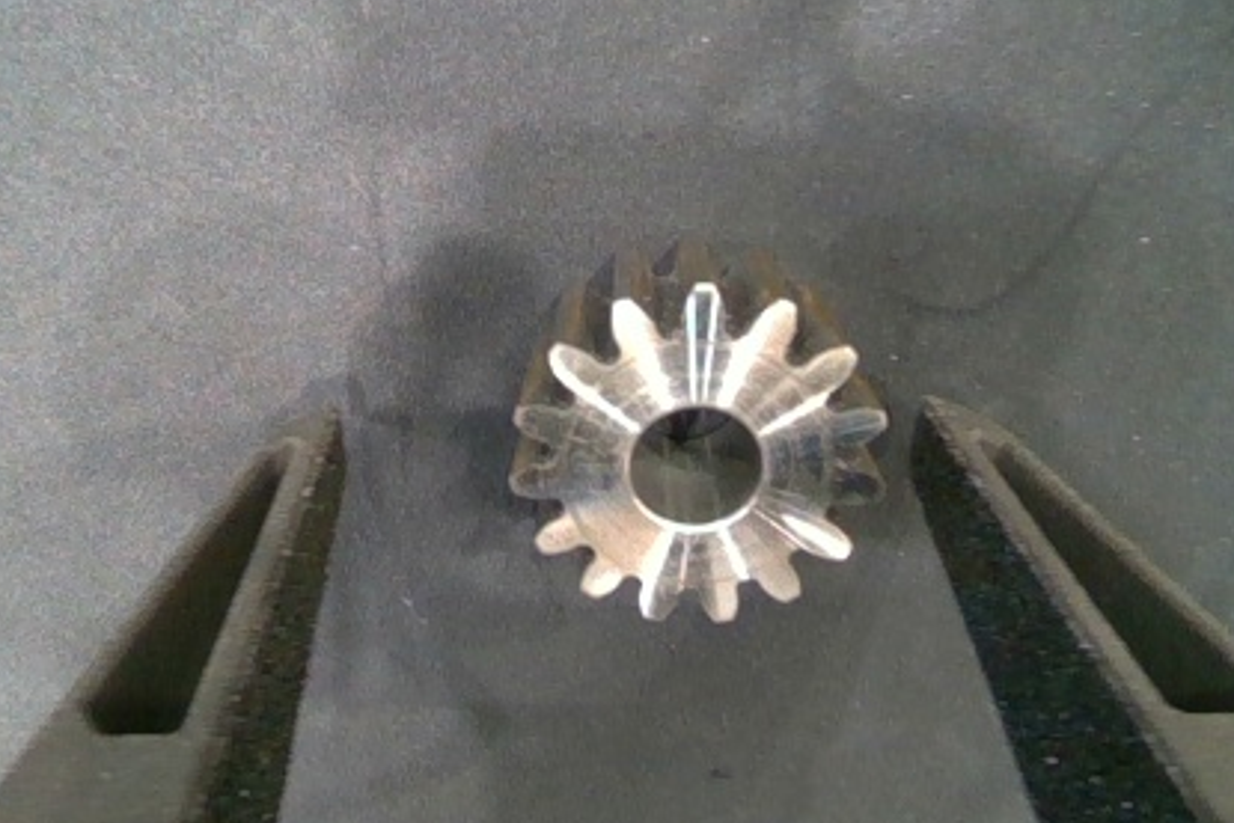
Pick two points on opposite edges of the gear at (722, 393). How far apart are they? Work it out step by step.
Actual size ≈ 4.1 cm
Edge pixels: (634, 579), (781, 270)
Apparent size = √((781 − 634)² + (579 − 270)²) = 342 px
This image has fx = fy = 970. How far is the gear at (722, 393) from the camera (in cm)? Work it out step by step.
Depth = focal length × actual size / apparent size = 970 × 4.1 / 342 = 11.6 cm
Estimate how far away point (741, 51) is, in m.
0.109
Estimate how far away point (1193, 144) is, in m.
0.109
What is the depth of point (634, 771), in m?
0.160
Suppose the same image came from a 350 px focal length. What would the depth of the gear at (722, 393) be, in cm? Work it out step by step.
Depth = focal length × actual size / apparent size = 350 × 4.1 / 342 = 4.2 cm
